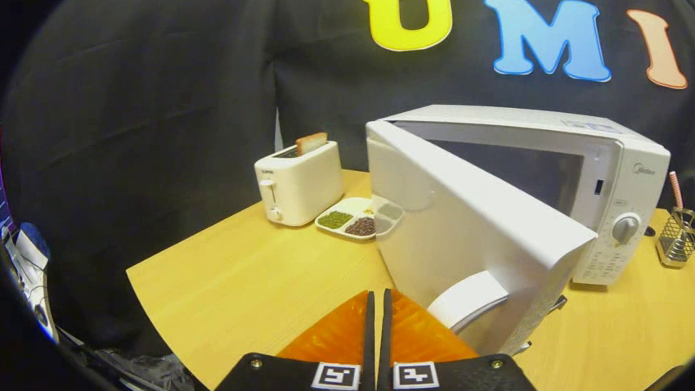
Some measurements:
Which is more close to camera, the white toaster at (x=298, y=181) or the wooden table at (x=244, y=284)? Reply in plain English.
Of the white toaster at (x=298, y=181) and the wooden table at (x=244, y=284), the lower depth value goes to the wooden table.
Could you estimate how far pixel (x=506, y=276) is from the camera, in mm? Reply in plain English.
The range from the camera to pixel (x=506, y=276) is 105 millimetres.
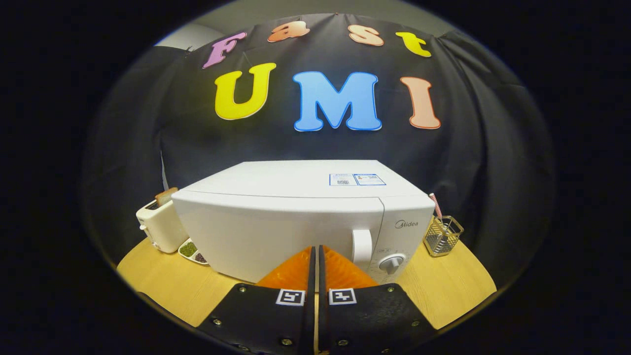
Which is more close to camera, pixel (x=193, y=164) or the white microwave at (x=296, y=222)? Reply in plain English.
Of pixel (x=193, y=164) and the white microwave at (x=296, y=222), the lower depth value goes to the white microwave at (x=296, y=222).
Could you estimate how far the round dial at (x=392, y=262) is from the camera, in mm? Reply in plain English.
The range from the camera to the round dial at (x=392, y=262) is 180 millimetres.
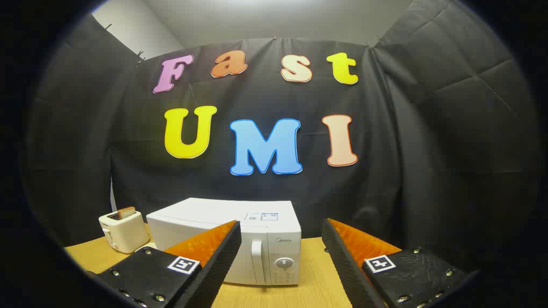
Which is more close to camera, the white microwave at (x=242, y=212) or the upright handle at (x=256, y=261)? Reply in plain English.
Of the white microwave at (x=242, y=212) and the upright handle at (x=256, y=261), the lower depth value goes to the upright handle.
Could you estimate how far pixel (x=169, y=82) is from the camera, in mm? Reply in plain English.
The range from the camera to pixel (x=169, y=82) is 907 millimetres.
